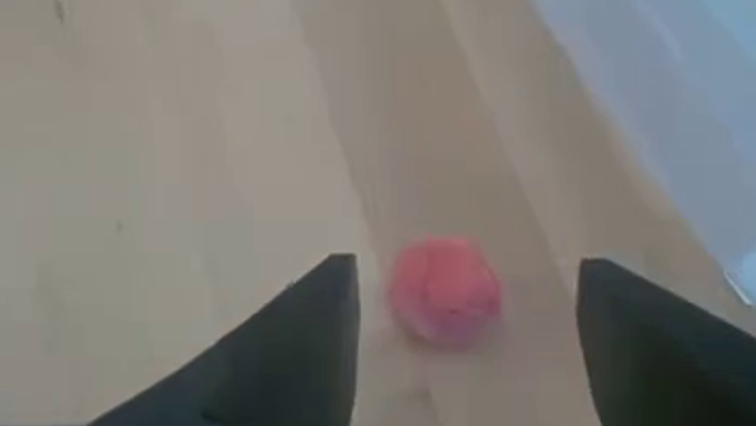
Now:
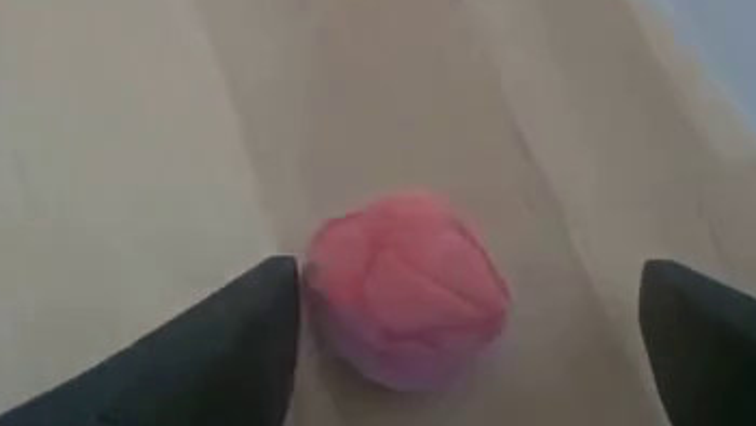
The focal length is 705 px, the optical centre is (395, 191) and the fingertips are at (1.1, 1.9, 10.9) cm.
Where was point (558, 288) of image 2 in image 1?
[542, 290]
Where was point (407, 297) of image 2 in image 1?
[448, 294]
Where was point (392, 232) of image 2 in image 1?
[440, 258]
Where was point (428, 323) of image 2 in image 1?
[463, 305]
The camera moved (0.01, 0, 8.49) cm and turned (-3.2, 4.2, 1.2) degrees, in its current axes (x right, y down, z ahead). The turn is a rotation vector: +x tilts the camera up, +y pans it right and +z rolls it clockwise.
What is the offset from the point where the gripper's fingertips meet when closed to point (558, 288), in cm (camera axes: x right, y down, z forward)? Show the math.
In image 1: (542, 290)
Lens distortion: small
Corrected for the turn = (542, 290) rotated by (3.2, -4.2, -1.2) degrees = (490, 247)
Disparity in x = 490 − 558 = -68 px
Pixels from centre = 490 − 395 = 95 px
Depth = (focal length × move right − pixels from centre × move ahead) / disparity = (705 × 0.01 − 95 × 8.49) / (-68) = (7.05 − 806.55) / (-68) = -799.5 / (-68) = 11.8 cm
Right of the camera = (x − centre x) × depth / focal length = (558 − 395) × 11.8 / 705 = 2.7 cm
Down from the camera = (y − centre y) × depth / focal length = (288 − 191) × 11.8 / 705 = 1.6 cm
From the fingertips = (right, down, depth) − fingertips = (2.7, 1.6, 11.8) − (1.1, 1.9, 10.9) = (1.6, -0.3, 0.9) cm
Between the fingers? maybe
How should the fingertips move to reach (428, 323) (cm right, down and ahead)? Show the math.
In image 1: (463, 305)
Lens distortion: small
Corrected for the turn = (463, 305) rotated by (3.2, -4.2, -1.2) degrees = (413, 264)
Disparity in y = 264 − 323 = -59 px
Pixels from centre = 264 − 191 = 73 px
Depth = (focal length × move down − pixels from centre × move ahead) / disparity = (705 × 0 − 73 × 8.49) / (-59) = (0 − 619.77) / (-59) = -619.77 / (-59) = 10.5 cm
Right of the camera = (x − centre x) × depth / focal length = (428 − 395) × 10.5 / 705 = 0.5 cm
Down from the camera = (y − centre y) × depth / focal length = (323 − 191) × 10.5 / 705 = 2.0 cm
From the fingertips = (right, down, depth) − fingertips = (0.5, 2.0, 10.5) − (1.1, 1.9, 10.9) = (-0.6, 0.1, -0.4) cm
Between the fingers? yes
